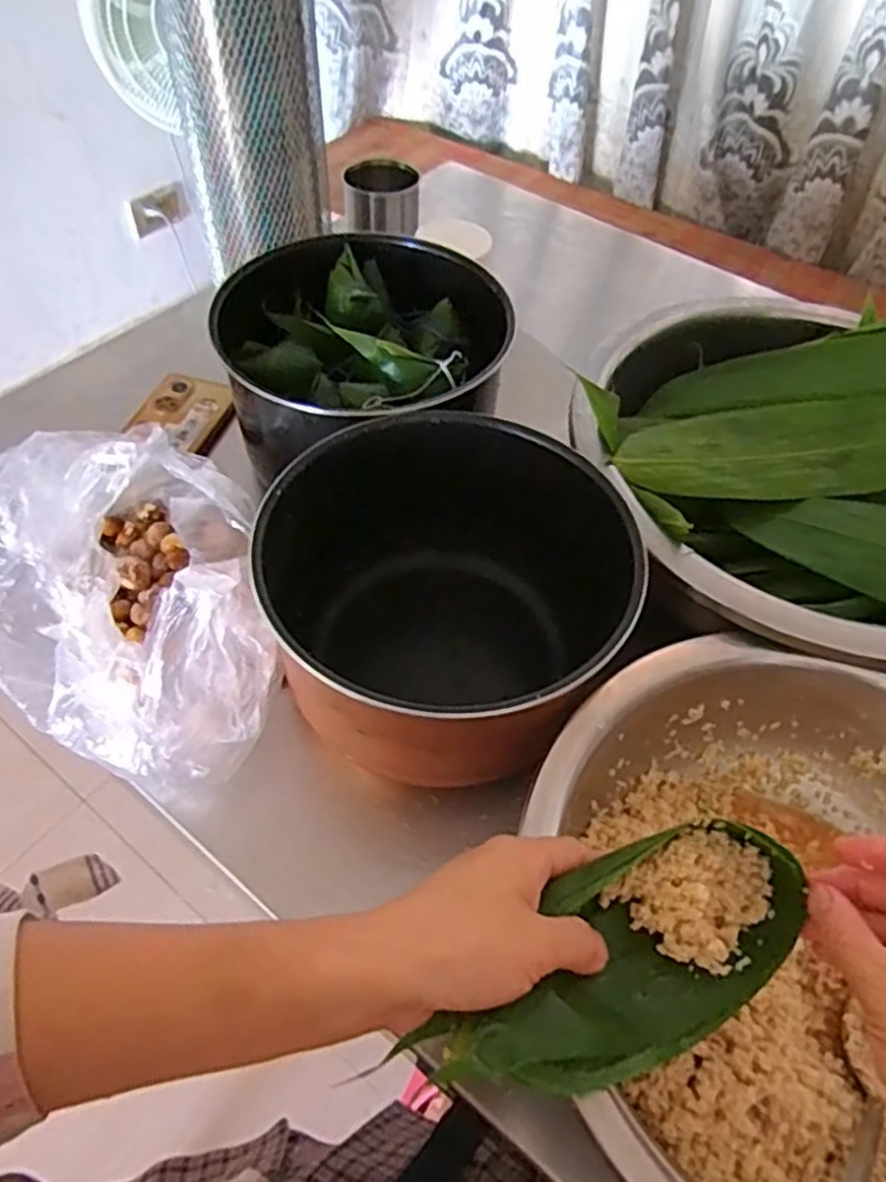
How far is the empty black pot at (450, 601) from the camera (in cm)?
52.6
